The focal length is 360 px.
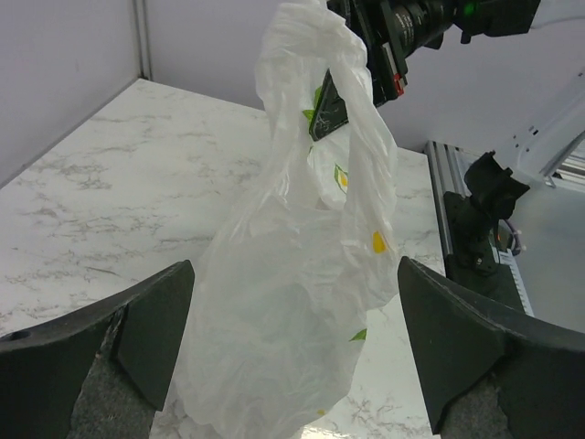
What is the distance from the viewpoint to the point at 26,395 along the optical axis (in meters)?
0.059

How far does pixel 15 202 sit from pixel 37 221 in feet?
0.177

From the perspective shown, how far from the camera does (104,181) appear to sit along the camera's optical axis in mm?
584

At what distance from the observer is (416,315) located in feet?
0.419

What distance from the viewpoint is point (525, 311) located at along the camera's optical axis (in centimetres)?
55.7

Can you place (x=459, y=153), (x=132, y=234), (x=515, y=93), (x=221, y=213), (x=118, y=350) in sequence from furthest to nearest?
1. (x=459, y=153)
2. (x=515, y=93)
3. (x=221, y=213)
4. (x=132, y=234)
5. (x=118, y=350)

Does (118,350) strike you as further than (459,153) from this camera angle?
No

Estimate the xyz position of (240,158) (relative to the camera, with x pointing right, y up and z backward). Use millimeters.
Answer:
(-111, 121, -697)

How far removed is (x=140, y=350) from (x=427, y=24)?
1.240 feet

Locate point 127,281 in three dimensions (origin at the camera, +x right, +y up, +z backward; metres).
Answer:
(-0.224, -0.080, -0.468)

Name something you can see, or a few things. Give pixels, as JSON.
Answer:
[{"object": "bag", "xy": [292, 303]}]

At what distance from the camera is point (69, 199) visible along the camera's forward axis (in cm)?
54.4

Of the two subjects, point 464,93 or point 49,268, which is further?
point 464,93

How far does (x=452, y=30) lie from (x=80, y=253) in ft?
2.565

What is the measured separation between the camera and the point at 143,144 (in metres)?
0.671

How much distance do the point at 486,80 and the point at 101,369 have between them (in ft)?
2.954

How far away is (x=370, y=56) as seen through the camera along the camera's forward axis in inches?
12.66

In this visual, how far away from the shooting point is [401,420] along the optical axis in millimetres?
412
